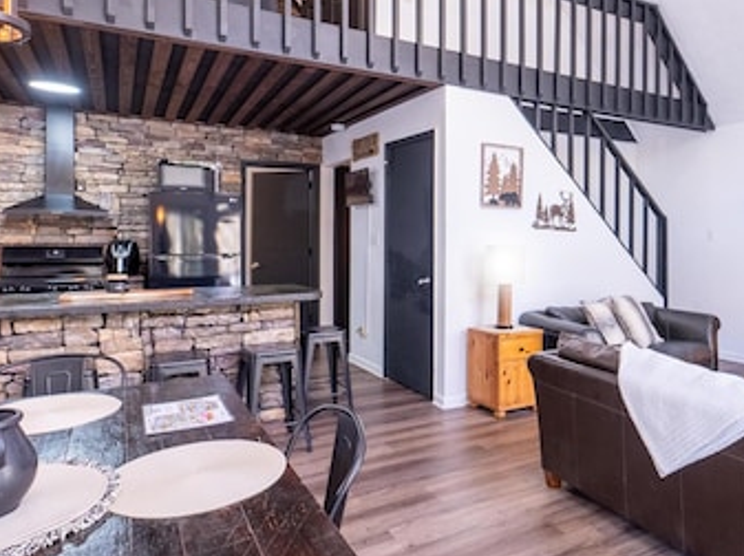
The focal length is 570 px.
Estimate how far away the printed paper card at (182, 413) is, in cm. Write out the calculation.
Edges: (142, 421), (228, 409)
Real span ≈ 28.6 cm
Span in the image = √((228 - 142)² + (421 - 409)²) = 87 px
Distance = focal length × real span / span in the image = 570 × 28.6 / 87 = 187.4 cm
